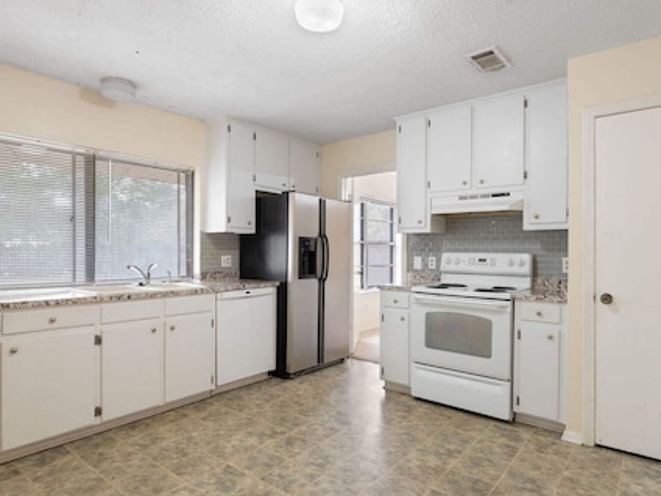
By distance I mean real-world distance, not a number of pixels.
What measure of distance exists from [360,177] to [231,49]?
8.33 ft

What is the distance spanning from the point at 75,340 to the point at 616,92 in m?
3.69

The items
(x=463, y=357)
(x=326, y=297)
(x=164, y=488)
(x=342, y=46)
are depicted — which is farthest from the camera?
(x=326, y=297)

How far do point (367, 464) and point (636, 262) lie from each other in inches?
77.3

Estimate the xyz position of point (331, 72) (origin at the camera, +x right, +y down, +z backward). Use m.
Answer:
(0.01, -1.25, -2.94)

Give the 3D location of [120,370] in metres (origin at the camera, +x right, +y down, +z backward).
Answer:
(-1.43, 0.84, -2.82)

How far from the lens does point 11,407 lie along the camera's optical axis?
2.33m

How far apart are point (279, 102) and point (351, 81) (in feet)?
2.42

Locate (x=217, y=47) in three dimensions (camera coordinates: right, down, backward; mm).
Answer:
(-706, -1257, -2602)

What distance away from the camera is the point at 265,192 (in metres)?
4.38

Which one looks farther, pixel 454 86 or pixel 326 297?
pixel 326 297

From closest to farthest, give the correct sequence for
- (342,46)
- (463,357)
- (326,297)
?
1. (342,46)
2. (463,357)
3. (326,297)

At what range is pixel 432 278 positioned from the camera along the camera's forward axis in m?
3.93

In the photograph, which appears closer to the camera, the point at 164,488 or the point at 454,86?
the point at 164,488

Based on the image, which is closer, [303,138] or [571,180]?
[571,180]

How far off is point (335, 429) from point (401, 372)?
37.9 inches

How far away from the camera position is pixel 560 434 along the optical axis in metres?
2.71

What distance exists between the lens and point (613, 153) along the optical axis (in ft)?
8.21

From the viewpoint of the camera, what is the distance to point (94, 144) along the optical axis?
3297mm

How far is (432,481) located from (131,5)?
9.65 feet

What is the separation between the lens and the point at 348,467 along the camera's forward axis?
230 centimetres

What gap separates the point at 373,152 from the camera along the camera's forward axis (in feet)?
14.8

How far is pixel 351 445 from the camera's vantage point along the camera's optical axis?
2.56 m
